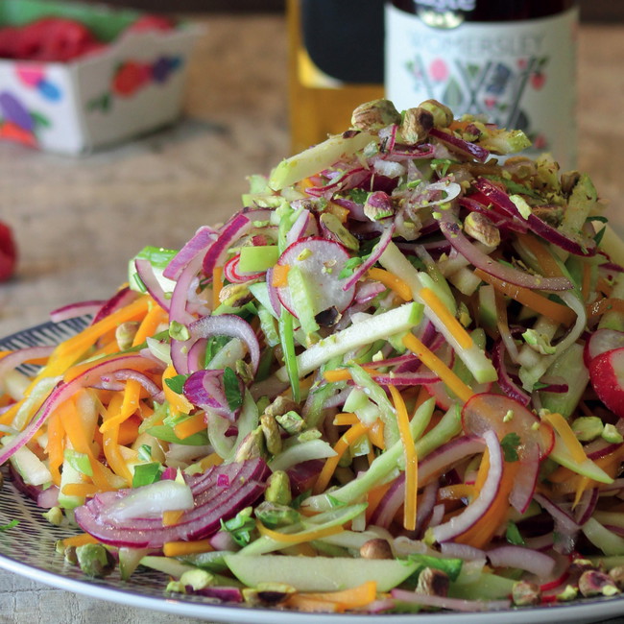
What is the Euclidean distance between the green herb leaf at (232, 389) and the sliced red onion at (188, 520)? (in meters) Reply in plain English. 0.044 meters or so.
For the log: distance between the shredded carrot at (409, 461) and the red-rimmed radish slice at (507, 422)? (in meters) Reply in plain English. ~0.031 meters
How much length does the red-rimmed radish slice at (507, 422) have? (in meters) Reply in plain English. I make the red-rimmed radish slice at (507, 422) about 0.028 meters.
Work out how long the shredded carrot at (409, 461) is. (in meters) Reply in plain English. close to 0.041 meters
longest dimension the sliced red onion at (188, 520)
(in meters) Reply in plain English. About 0.053 meters, I think.
How wide must the gripper open to fit around the shredded carrot at (409, 461)? (in meters) Reply in plain English. Approximately 0.003 meters.
How far off is the shredded carrot at (409, 461) from whoever took this picture? (in meters) Reply in plain English. Maybe 0.456 meters.
